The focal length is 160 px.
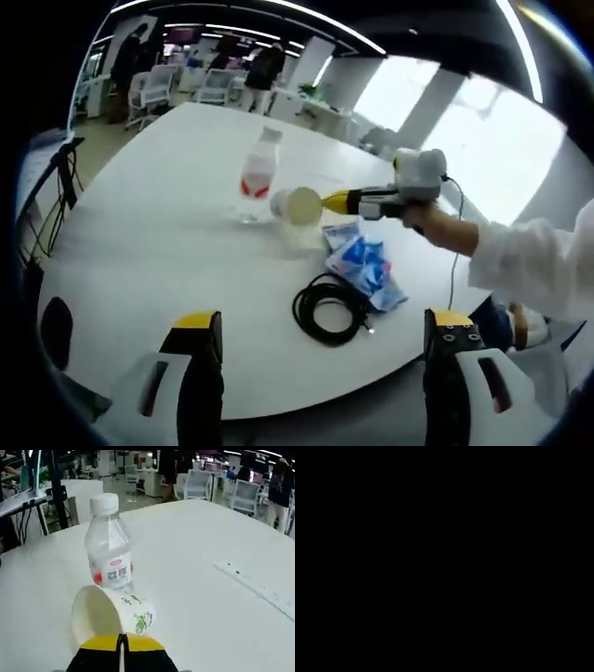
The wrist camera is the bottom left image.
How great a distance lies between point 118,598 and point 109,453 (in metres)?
5.603

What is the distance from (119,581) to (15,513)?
418 mm

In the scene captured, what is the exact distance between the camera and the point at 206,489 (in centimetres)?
253.8

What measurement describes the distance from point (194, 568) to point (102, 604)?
25.3 cm

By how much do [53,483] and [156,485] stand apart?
3.715 meters

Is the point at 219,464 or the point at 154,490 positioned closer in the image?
the point at 219,464

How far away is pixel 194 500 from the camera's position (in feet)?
2.977

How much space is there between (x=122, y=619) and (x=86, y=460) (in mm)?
5546

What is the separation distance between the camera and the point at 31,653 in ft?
0.532

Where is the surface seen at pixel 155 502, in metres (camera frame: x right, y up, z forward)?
(0.227, 1.426, 3.751)

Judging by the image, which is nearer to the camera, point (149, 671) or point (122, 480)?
point (149, 671)

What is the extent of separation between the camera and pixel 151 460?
15.746 feet

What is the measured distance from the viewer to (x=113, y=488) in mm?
4502

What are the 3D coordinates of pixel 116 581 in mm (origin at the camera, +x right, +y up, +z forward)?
(-39, -26, 198)

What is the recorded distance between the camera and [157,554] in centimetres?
39.7

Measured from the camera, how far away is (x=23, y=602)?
0.239m

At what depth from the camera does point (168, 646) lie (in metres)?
0.202

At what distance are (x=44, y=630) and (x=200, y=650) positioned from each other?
0.241 m

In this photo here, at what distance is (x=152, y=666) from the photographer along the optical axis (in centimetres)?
6.8

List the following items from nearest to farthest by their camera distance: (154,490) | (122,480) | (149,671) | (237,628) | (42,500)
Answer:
(149,671) → (237,628) → (42,500) → (154,490) → (122,480)

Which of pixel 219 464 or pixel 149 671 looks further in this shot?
pixel 219 464

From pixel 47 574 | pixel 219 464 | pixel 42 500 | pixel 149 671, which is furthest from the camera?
pixel 219 464

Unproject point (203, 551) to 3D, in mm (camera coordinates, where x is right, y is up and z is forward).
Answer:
(151, 24, 412)
